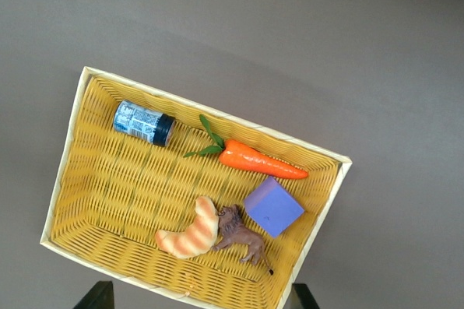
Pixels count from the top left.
Along the tool's pointing axis, how far past the tip is the yellow basket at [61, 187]? Tell me briefly. -> 28.2 centimeters more.
Need the left-right offset of the yellow basket wrt the fingertips. Tell me briefly. -> Approximately 22.8 centimeters left.
